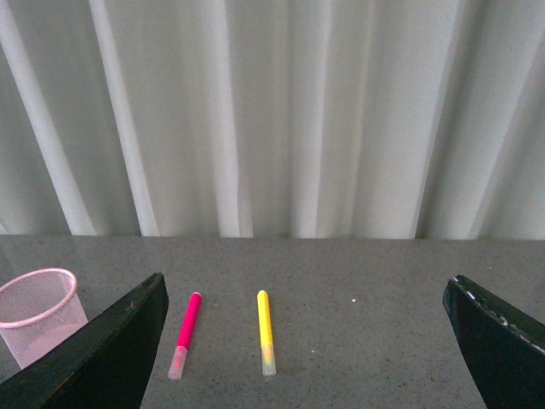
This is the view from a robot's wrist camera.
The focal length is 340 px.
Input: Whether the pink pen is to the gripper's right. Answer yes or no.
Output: no
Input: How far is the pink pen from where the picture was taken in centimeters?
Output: 43 cm
